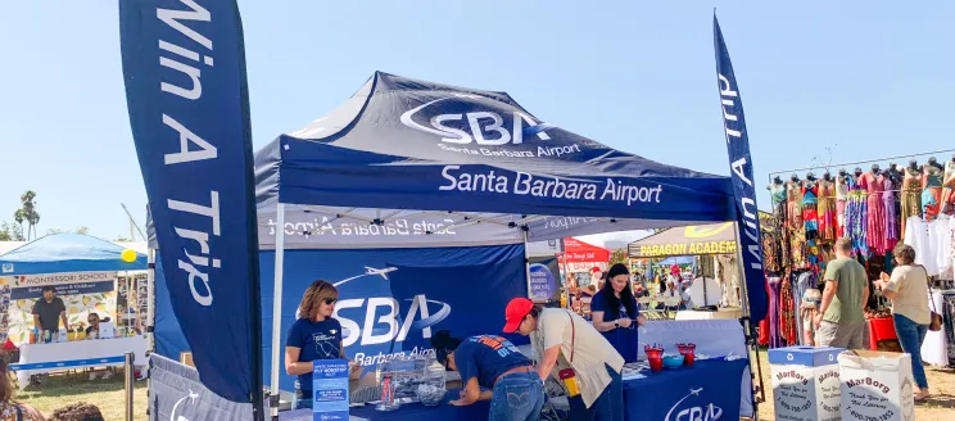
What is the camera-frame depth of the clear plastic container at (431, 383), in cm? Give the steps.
Edge pixels: (430, 365), (430, 406)
Physical size across the line of sight ≈ 21.6 cm
Apparent size = 406 − 365 = 41 px
Focal length ≈ 660 px
Distance = focal length × physical size / apparent size = 660 × 21.6 / 41 = 347.7 cm
